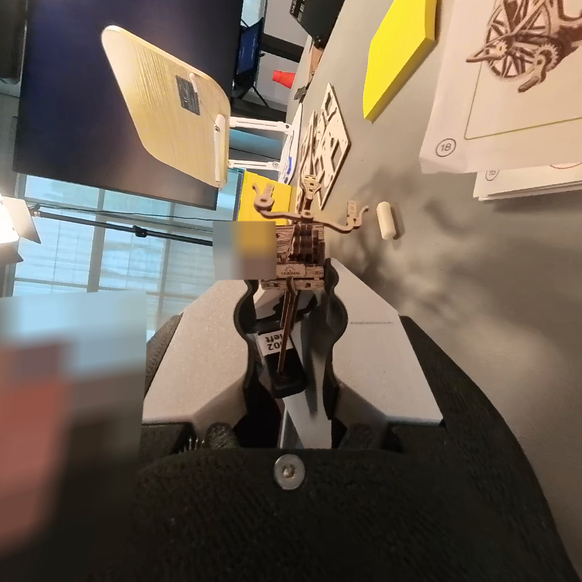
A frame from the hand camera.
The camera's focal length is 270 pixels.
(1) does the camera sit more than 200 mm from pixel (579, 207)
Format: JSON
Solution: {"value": false}
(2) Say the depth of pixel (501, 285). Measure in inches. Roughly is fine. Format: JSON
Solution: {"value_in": 4}
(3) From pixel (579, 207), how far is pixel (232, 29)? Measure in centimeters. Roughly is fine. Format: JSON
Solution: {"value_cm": 200}
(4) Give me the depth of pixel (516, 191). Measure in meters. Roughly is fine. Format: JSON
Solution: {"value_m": 0.10}
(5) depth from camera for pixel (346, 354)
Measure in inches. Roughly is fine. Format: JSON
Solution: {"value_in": 3}
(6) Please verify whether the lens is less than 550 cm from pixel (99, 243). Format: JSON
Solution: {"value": true}
